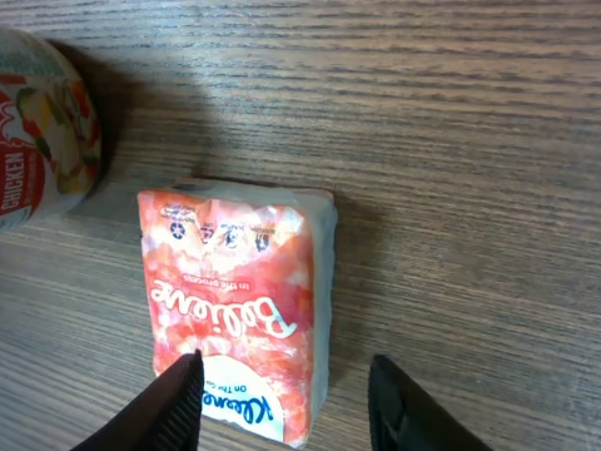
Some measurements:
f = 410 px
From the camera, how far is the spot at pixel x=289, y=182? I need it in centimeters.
12.5 cm

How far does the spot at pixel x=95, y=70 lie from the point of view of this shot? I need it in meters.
0.138 m

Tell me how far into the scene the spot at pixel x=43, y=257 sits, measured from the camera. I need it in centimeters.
17.2 cm

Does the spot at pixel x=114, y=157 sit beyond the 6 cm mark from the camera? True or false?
True

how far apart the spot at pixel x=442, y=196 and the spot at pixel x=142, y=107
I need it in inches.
4.0 in

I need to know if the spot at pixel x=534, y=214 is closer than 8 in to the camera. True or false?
True

